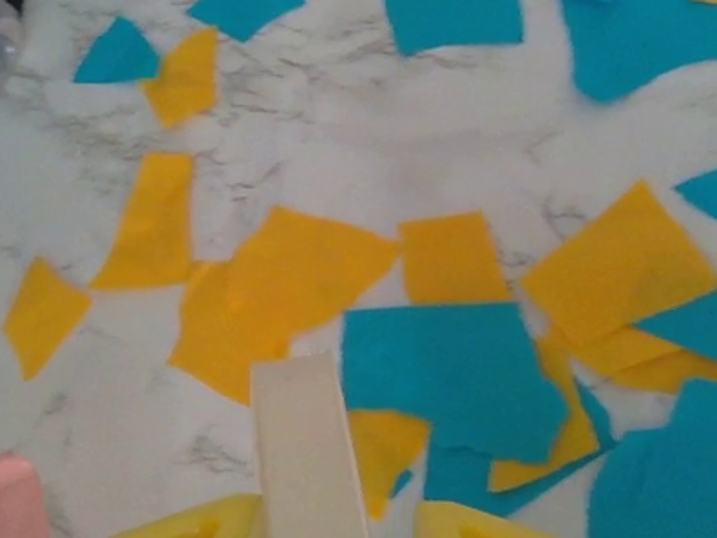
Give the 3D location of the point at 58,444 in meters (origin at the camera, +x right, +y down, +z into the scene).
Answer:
(-0.143, 0.084, 0.335)

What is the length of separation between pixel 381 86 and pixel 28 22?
0.255 meters

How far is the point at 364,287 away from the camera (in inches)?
12.13

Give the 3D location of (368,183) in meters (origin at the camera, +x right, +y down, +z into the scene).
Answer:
(0.004, -0.039, 0.324)

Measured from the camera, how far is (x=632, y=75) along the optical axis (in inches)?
11.72

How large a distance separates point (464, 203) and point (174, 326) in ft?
0.477

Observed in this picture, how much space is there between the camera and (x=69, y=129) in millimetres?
399

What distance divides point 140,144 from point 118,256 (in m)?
0.064

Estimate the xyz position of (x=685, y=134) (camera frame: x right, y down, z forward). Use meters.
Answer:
(0.129, -0.053, 0.283)

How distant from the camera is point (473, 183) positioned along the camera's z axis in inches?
12.07

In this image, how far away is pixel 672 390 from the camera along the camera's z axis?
0.839 feet

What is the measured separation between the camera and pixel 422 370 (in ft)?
0.940

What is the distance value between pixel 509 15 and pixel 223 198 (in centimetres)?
16.0

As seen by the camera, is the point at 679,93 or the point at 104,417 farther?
the point at 104,417

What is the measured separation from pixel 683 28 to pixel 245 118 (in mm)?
204

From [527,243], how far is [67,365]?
22.7 cm

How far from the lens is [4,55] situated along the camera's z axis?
42.6cm

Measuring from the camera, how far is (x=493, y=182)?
30.4cm

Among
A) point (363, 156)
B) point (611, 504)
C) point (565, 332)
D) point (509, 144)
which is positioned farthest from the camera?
point (363, 156)

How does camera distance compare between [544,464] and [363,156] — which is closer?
[544,464]

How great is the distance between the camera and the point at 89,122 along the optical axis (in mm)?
396

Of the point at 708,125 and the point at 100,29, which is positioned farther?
the point at 100,29

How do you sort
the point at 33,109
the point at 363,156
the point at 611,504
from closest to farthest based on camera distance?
1. the point at 611,504
2. the point at 363,156
3. the point at 33,109
